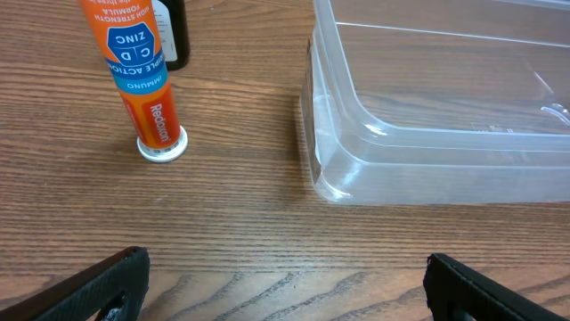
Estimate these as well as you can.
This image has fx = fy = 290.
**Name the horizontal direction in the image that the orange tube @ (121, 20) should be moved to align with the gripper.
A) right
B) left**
A

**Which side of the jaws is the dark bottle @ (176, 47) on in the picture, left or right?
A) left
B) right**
A

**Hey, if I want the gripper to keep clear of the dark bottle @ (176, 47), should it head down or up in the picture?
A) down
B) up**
A

